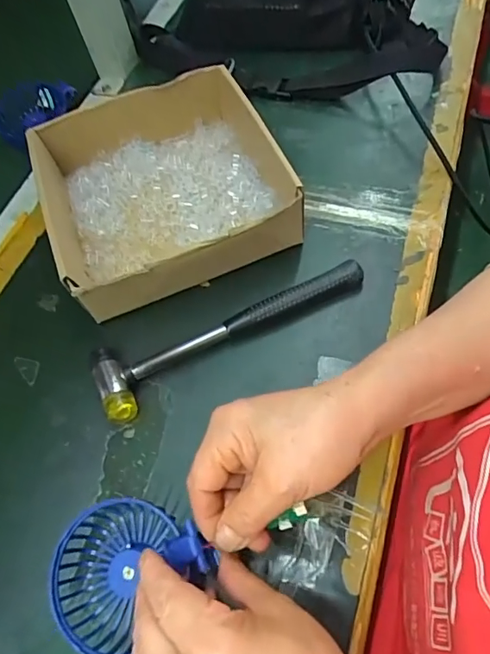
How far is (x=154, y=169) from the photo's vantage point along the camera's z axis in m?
0.48

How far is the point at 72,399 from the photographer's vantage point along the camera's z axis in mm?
391

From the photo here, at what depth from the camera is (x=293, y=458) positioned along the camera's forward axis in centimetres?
25.6

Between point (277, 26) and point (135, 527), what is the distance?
526 mm

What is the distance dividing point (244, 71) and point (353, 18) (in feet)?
0.43

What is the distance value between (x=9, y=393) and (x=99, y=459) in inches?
3.98

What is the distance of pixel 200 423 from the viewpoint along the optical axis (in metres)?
0.37

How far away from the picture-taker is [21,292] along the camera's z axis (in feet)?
1.45

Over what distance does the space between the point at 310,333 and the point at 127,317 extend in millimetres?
158

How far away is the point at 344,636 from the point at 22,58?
2.037 ft

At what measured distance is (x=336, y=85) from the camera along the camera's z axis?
0.51 m

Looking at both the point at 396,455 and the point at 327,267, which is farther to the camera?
the point at 327,267

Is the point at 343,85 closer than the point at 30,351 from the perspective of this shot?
No

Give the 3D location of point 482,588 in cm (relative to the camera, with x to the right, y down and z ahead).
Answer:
(11.3, 12.5, 22.9)

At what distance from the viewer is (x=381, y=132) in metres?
0.51

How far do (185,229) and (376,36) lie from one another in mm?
328

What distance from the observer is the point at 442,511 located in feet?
1.05

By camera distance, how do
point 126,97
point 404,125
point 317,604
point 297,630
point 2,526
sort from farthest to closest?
point 404,125 > point 126,97 > point 2,526 > point 317,604 > point 297,630

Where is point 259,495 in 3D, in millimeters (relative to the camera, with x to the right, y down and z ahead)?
(8, 91, 259)

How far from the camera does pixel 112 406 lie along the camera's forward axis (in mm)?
362

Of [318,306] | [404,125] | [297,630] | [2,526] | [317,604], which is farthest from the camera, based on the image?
[404,125]

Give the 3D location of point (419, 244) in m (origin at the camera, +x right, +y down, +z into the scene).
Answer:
(0.157, -0.074, 0.433)

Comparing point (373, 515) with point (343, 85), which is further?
point (343, 85)
